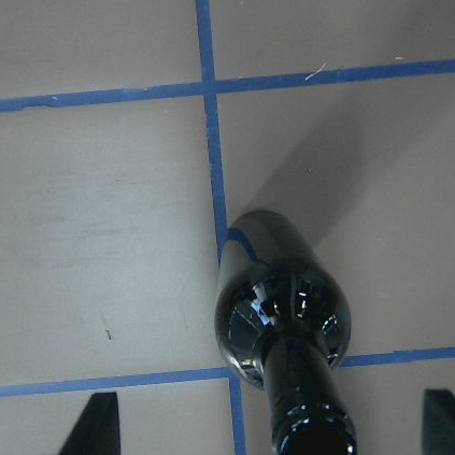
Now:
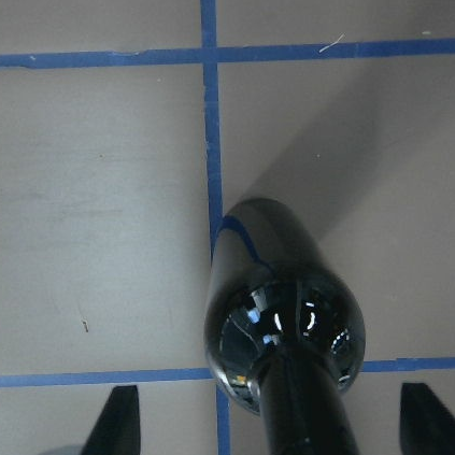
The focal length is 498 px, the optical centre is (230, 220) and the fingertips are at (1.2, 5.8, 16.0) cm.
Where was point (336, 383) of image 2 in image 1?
[324, 357]
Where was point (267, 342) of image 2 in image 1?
[266, 323]
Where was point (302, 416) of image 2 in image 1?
[295, 376]
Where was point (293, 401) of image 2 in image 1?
[287, 364]
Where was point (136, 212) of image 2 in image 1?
[150, 228]
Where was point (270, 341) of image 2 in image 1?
[268, 322]
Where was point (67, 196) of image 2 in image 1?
[88, 217]
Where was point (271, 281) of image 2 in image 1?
[269, 276]
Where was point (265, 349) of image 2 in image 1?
[264, 329]
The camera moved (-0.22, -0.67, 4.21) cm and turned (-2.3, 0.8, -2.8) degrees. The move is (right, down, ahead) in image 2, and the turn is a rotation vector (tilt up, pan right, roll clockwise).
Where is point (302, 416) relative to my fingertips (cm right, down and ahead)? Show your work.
Match in image 1: (295, 376)
Lens distortion: small
Without the rotation = (295, 376) rotated by (2.3, -0.8, 2.8) degrees = (280, 357)
Shift in y = 357 - 416 = -59 px
Pixels from centre = 357 - 220 = 137 px
Depth = (focal length · move down - pixels from centre · move ahead) / shift = (498 · (-0.67) - 137 · 4.21) / (-59) = (-333.66 - 576.77) / (-59) = -910.43 / (-59) = 15.4 cm
Right of the camera = (x - centre x) · depth / focal length = (302 - 230) · 15.4 / 498 = 2.2 cm
Down from the camera = (y - centre y) · depth / focal length = (416 - 220) · 15.4 / 498 = 6.1 cm
Offset = (right, down, depth) - fingertips = (2.2, 6.1, 15.4) - (1.2, 5.8, 16.0) = (1.0, 0.3, -0.6) cm
Would closing now pinch that exact spot? yes
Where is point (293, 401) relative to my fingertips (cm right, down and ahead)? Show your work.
Match in image 1: (287, 364)
Lens distortion: small
Without the rotation = (287, 364) rotated by (2.3, -0.8, 2.8) degrees = (273, 345)
Shift in y = 345 - 401 = -56 px
Pixels from centre = 345 - 220 = 125 px
Depth = (focal length · move down - pixels from centre · move ahead) / shift = (498 · (-0.67) - 125 · 4.21) / (-56) = (-333.66 - 526.25) / (-56) = -859.91 / (-56) = 15.4 cm
Right of the camera = (x - centre x) · depth / focal length = (293 - 230) · 15.4 / 498 = 1.9 cm
Down from the camera = (y - centre y) · depth / focal length = (401 - 220) · 15.4 / 498 = 5.6 cm
Offset = (right, down, depth) - fingertips = (1.9, 5.6, 15.4) - (1.2, 5.8, 16.0) = (0.7, -0.2, -0.6) cm
Would closing now pinch that exact spot? yes
